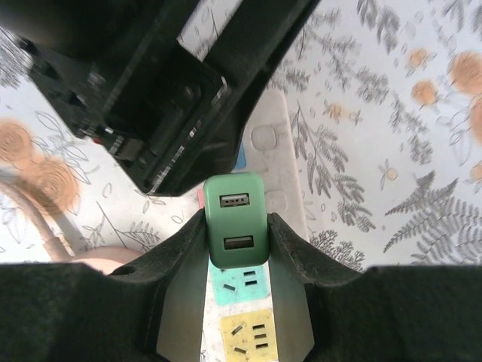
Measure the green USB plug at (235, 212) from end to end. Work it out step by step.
Physical size ≈ 3.9 cm
Endpoints: (232, 173), (241, 266)
Size in pixels = √((241 − 232)² + (266 − 173)²) = 93 px
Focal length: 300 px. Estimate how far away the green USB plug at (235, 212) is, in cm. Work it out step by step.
Distance from the camera = focal length × physical size / size in pixels = 300 × 3.9 / 93 = 12.6 cm
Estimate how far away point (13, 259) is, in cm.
21.5
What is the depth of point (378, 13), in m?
0.221
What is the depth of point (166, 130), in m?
0.106
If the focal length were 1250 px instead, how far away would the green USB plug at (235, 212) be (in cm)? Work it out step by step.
Distance from the camera = focal length × physical size / size in pixels = 1250 × 3.9 / 93 = 52.4 cm
